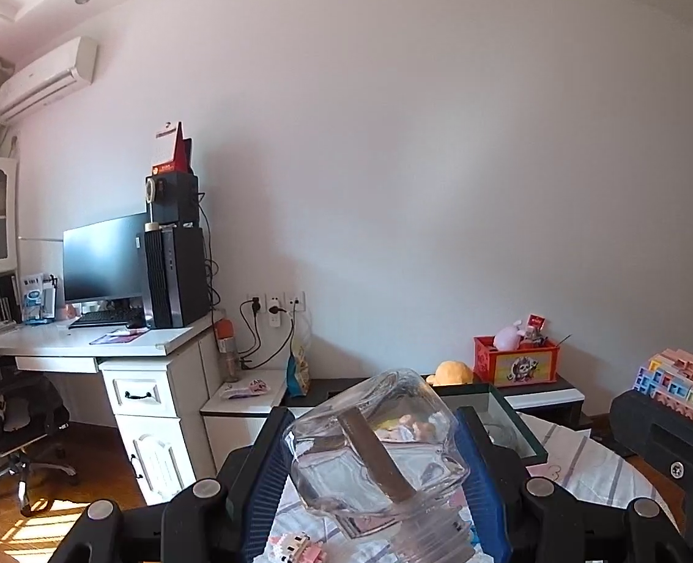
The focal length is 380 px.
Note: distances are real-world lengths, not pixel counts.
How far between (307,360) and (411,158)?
0.984 m

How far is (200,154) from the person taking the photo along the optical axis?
155.5 centimetres

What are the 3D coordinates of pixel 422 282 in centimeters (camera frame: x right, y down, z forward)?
(32.1, 0.0, 156.8)

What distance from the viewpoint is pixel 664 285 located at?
4.931 feet

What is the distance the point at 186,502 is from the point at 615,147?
2097mm

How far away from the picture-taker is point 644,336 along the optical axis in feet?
5.034

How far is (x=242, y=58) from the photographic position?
1.506 meters

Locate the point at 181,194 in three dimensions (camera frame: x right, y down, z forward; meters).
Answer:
(-0.634, -0.347, 1.334)

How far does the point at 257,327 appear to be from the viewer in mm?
1596

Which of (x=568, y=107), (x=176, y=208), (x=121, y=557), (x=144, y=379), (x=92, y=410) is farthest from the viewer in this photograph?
(x=92, y=410)

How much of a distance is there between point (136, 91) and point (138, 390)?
1.465 m

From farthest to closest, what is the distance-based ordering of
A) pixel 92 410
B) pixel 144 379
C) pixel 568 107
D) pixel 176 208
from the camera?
1. pixel 92 410
2. pixel 568 107
3. pixel 176 208
4. pixel 144 379

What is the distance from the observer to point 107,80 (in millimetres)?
1536

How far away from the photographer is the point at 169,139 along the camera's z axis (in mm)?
1301

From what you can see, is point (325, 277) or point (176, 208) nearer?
point (176, 208)

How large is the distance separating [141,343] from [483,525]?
4.149ft

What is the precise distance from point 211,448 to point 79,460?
990 mm

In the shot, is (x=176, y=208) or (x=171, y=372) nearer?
(x=171, y=372)

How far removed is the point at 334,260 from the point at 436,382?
64.6 cm

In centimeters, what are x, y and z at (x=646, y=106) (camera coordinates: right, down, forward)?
(160.6, -103.0, 141.2)

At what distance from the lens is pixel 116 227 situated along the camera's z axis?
1434 mm

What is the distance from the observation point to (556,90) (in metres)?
1.452
